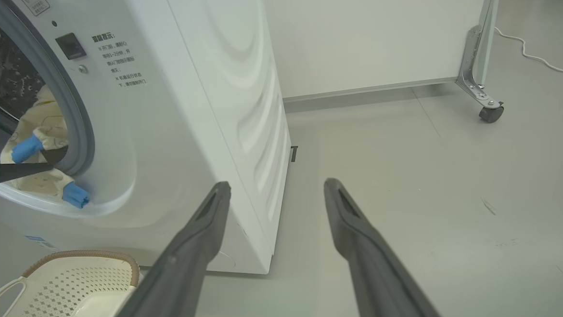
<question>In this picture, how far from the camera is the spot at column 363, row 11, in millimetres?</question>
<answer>623 mm</answer>
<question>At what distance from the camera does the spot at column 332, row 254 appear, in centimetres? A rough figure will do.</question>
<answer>47 cm</answer>
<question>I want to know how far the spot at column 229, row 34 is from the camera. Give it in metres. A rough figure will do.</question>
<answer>0.32 m</answer>
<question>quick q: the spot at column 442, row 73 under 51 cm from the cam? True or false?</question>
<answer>false</answer>
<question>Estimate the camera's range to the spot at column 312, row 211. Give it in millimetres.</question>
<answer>544 mm</answer>
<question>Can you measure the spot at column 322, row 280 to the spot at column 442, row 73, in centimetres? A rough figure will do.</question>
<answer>71 cm</answer>
